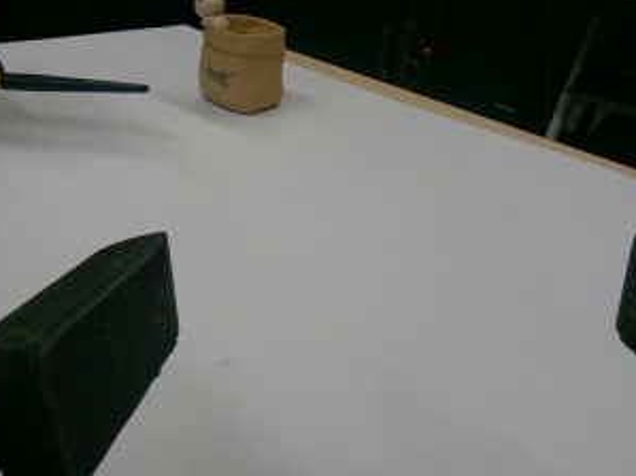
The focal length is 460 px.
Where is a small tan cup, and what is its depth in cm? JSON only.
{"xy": [243, 52], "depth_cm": 41.7}
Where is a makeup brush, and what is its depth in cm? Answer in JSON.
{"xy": [54, 81], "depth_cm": 34.9}
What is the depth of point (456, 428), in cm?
19.9
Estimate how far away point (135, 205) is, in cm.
30.5
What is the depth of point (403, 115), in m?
0.500
